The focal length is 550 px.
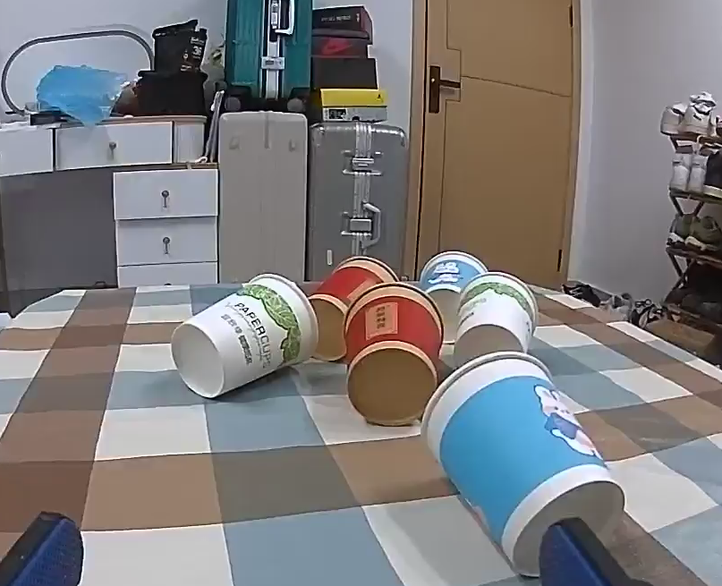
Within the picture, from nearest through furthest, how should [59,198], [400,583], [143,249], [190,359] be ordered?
1. [400,583]
2. [190,359]
3. [143,249]
4. [59,198]

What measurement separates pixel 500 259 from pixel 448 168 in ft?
1.820

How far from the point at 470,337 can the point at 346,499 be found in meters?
0.177

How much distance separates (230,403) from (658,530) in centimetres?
27.9

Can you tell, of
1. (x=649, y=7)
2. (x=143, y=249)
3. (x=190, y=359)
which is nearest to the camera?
(x=190, y=359)

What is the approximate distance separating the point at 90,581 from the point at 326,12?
7.081 feet

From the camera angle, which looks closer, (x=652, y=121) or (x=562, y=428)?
(x=562, y=428)

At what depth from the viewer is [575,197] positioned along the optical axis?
2.920m

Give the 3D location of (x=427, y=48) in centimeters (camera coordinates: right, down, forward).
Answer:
(33.2, -117.5, 245.6)

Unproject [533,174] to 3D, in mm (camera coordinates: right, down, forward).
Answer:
(916, -643, 2788)

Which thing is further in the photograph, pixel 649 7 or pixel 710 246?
pixel 649 7

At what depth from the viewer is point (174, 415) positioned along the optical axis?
337 mm

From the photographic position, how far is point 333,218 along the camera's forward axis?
191.8cm

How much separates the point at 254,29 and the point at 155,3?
60.3cm

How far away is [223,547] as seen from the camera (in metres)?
0.218

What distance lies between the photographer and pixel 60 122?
1561 millimetres

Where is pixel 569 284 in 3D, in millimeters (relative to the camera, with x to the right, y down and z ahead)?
(1149, -67, 2895)

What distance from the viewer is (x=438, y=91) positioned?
99.16 inches

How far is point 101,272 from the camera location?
208.4 cm

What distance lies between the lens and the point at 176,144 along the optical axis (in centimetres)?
174.6

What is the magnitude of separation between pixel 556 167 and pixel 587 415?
2.746 metres

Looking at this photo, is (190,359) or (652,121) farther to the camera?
(652,121)

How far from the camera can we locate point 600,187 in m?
2.795
